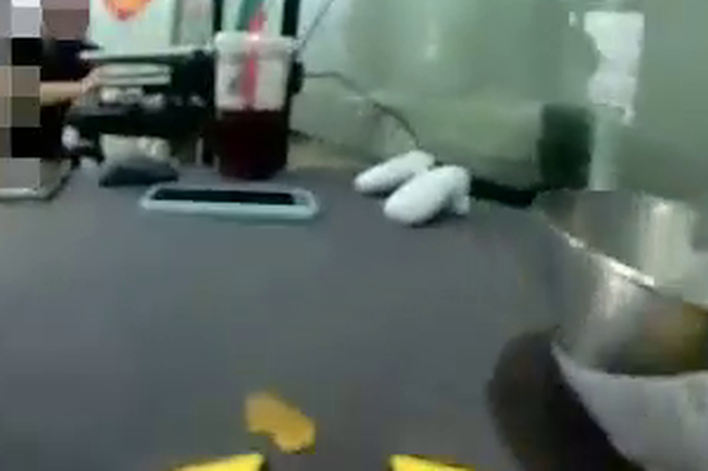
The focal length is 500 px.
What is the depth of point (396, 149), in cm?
103.5
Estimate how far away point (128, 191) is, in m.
0.512
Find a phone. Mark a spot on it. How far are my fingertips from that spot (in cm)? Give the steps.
Where the fingertips would meet: pixel (367, 435), depth ≈ 12.8 cm
Phone: pixel (250, 203), depth ≈ 47.3 cm
Forward = object depth - fingertip depth = 47.3 - 12.8 = 34.5 cm
Right of the fingertips ≈ -8.5 cm
Down from the fingertips ≈ -8.4 cm
Total distance = sqrt(forward^2 + right^2 + down^2) = sqrt(34.5^2 + (-8.5)^2 + (-8.4)^2) = 36.5 cm
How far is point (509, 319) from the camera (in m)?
0.285
